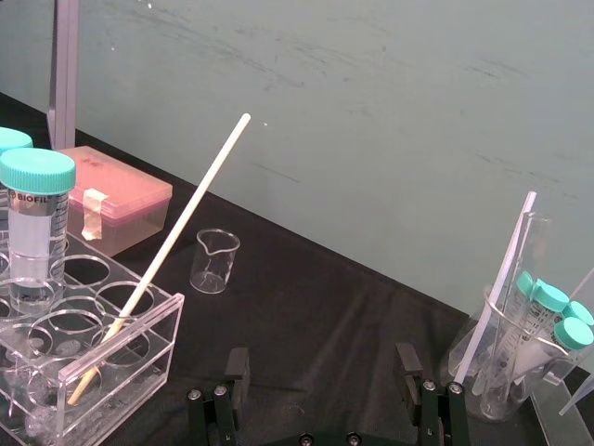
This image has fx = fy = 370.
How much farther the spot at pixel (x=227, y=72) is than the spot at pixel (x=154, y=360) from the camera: 52 cm.
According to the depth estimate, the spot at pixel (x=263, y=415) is 25 cm from the camera.
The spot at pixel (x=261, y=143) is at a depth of 77 cm.
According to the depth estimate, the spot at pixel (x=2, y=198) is 22 cm from the camera.
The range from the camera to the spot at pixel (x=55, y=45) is 46 cm.
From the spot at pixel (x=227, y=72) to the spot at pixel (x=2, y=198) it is 61 cm.
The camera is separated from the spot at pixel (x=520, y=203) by 65 cm.
